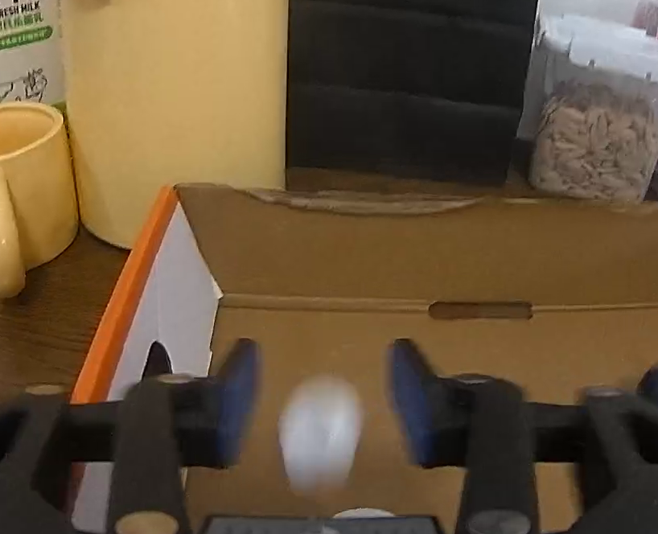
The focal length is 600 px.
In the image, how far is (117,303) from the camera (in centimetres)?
19.9

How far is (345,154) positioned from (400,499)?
290 millimetres

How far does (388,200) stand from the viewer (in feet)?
0.93

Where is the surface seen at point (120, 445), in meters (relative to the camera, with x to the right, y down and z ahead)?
(-0.029, 0.026, 0.079)

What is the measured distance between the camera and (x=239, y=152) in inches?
13.25

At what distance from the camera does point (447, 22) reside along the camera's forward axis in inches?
15.35

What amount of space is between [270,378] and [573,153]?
28.8 cm

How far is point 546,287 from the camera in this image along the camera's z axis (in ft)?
1.03

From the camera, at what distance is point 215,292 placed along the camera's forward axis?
12.03 inches

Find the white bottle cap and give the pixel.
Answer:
(320, 430)

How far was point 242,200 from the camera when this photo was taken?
0.28 meters

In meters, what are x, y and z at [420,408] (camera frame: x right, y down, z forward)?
(0.017, 0.026, 0.108)

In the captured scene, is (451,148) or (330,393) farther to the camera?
(451,148)

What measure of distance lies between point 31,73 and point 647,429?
439mm

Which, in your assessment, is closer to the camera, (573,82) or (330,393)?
(330,393)

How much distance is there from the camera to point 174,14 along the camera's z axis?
0.898ft

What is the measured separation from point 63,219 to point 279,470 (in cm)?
20.4

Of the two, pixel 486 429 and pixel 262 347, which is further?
pixel 262 347
